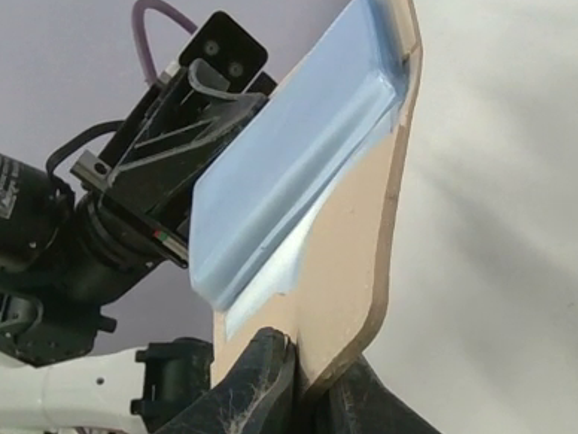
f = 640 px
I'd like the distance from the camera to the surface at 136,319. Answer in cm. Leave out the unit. 87.7
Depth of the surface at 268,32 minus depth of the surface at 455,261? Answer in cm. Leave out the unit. 31.2
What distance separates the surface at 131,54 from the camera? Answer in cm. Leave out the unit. 73.7
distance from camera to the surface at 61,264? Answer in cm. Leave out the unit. 36.2
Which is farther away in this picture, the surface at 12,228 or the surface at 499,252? surface at 499,252
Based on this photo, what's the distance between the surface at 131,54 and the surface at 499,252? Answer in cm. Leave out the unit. 49.5
